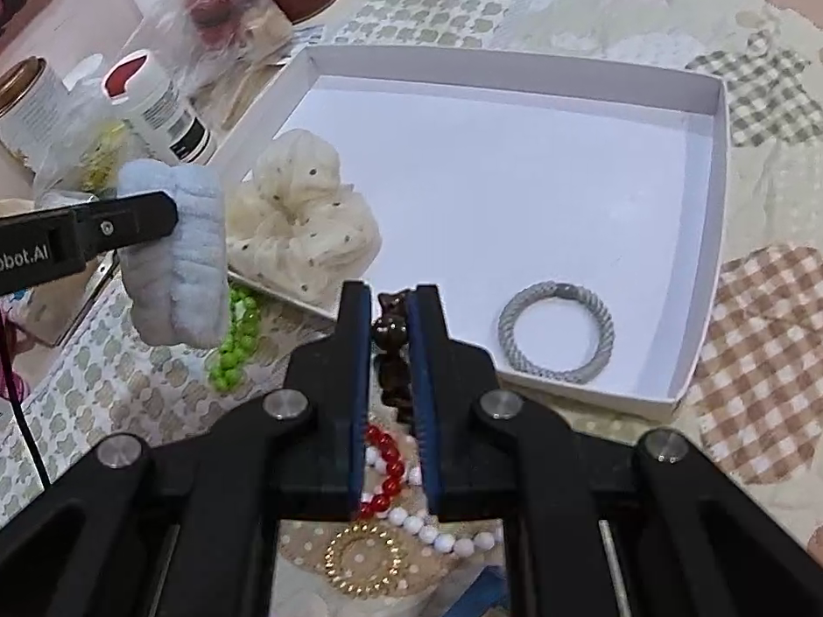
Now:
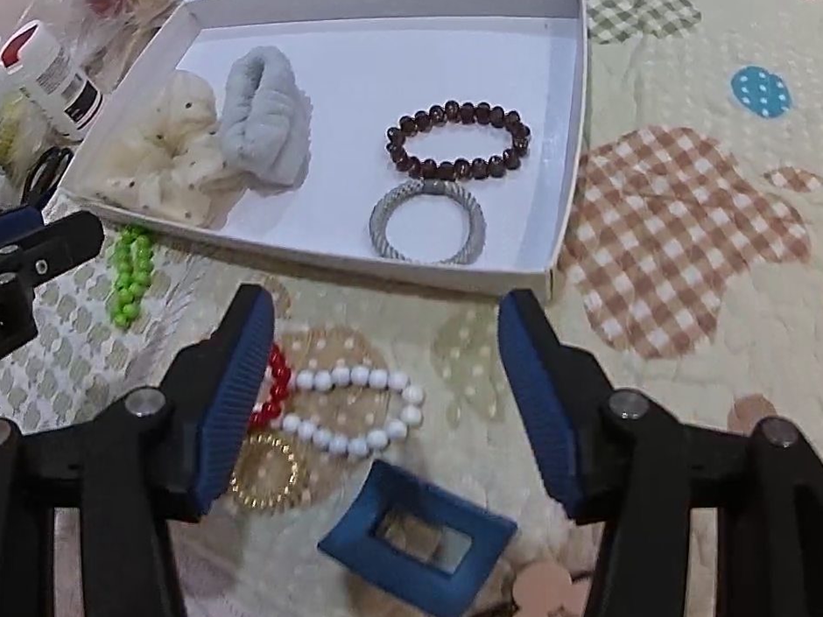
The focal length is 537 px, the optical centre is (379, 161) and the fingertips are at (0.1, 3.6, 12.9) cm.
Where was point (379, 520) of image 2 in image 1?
out of view
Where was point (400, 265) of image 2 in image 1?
[529, 377]
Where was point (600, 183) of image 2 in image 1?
[726, 301]
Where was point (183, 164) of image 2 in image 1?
[303, 234]
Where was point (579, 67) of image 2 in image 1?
[716, 172]
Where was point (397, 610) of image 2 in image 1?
out of view
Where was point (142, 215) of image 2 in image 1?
[254, 282]
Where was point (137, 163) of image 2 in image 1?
[252, 224]
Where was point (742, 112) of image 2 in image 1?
out of view
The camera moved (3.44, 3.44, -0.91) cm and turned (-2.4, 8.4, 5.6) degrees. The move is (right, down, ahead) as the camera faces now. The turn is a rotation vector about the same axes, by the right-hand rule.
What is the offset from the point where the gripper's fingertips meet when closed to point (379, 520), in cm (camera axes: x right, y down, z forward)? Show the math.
In image 1: out of view, so can't triangulate
Estimated depth ≈ 18.3 cm
Right of the camera ≈ 0.0 cm
Down from the camera ≈ 14.6 cm
From the fingertips = (right, down, depth) - fingertips = (0.0, 14.6, 18.3) - (0.1, 3.6, 12.9) = (-0.1, 11.0, 5.4) cm
Between the fingers? no
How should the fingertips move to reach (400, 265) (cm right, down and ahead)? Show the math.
In image 1: (529, 377)
Lens distortion: too large to triangulate
Estimated depth ≈ 23.7 cm
Right of the camera = (x - centre x) × depth / focal length = (400 - 379) × 23.7 / 537 = 0.9 cm
Down from the camera = (y - centre y) × depth / focal length = (265 - 161) × 23.7 / 537 = 4.6 cm
From the fingertips = (right, down, depth) - fingertips = (0.9, 4.6, 23.7) - (0.1, 3.6, 12.9) = (0.8, 1.0, 10.8) cm
Between the fingers? no
